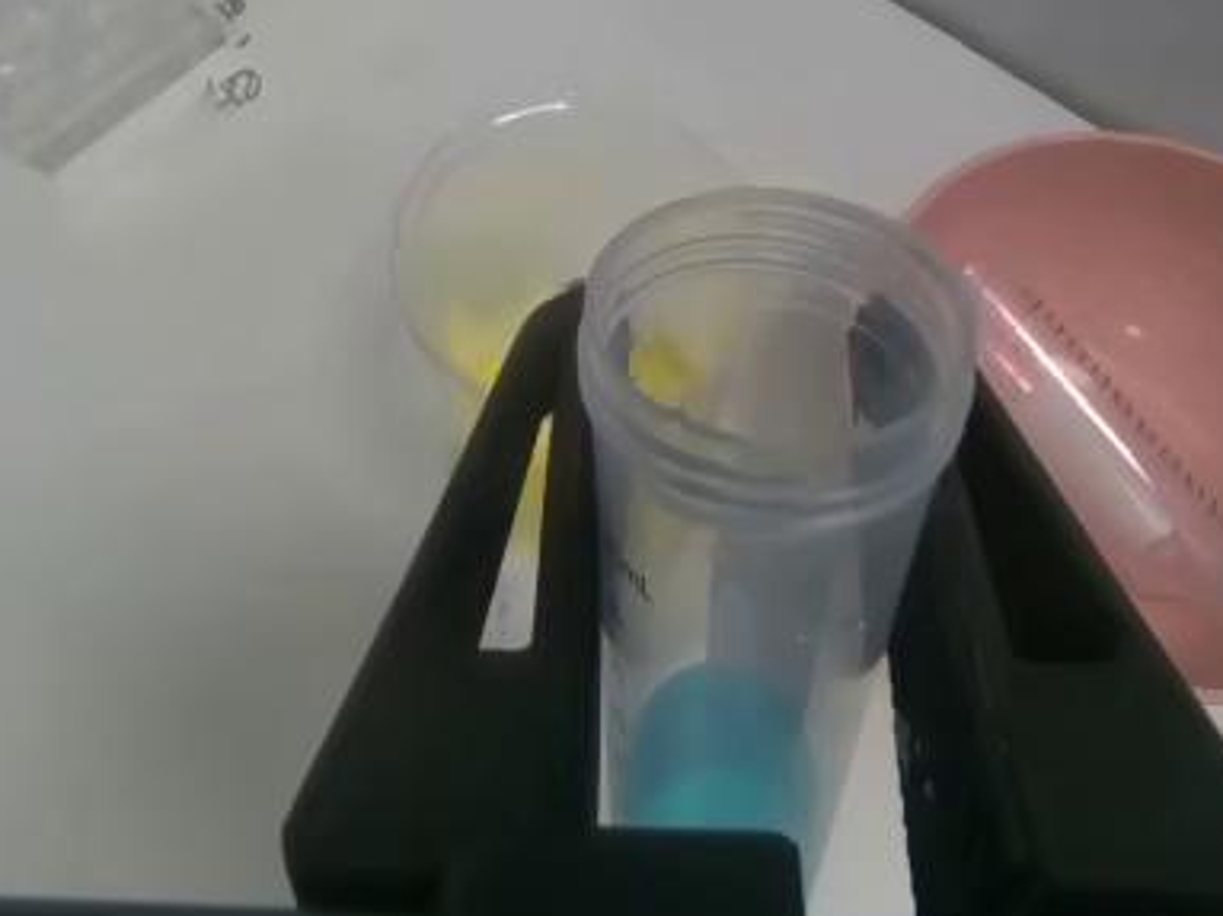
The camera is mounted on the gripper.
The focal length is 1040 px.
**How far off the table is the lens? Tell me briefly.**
The lens's height over the table is 29.6 centimetres.

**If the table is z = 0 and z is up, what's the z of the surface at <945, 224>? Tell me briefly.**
Measured up from the table, the surface at <945, 224> is at 6.4 centimetres.

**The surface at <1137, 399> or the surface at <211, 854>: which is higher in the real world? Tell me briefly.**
Of the surface at <1137, 399> and the surface at <211, 854>, the surface at <1137, 399> is higher.

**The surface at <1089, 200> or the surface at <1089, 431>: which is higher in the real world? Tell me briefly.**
The one that's higher is the surface at <1089, 200>.

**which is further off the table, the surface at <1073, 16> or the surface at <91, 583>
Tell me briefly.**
The one that's higher is the surface at <1073, 16>.

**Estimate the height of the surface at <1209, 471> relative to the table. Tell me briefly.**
The surface at <1209, 471> is 2.5 centimetres above the table.

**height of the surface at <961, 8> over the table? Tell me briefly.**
Relative to the table, the height of the surface at <961, 8> is 1.5 centimetres.

